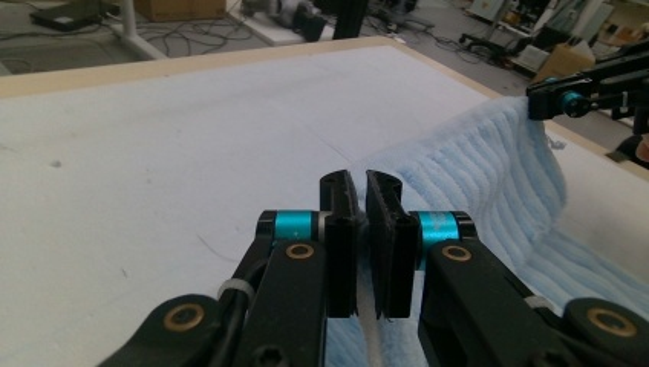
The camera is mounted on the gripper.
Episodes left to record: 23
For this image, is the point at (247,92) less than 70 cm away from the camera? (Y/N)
Y.
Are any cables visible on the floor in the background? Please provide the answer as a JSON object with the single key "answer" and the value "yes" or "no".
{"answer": "yes"}
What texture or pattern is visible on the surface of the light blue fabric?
Ribbed, with parallel ridges
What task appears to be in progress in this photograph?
Handling or folding a cloth
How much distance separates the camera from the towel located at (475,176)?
~20.3 cm.
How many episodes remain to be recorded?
23 episodes
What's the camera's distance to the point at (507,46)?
~313.7 cm.
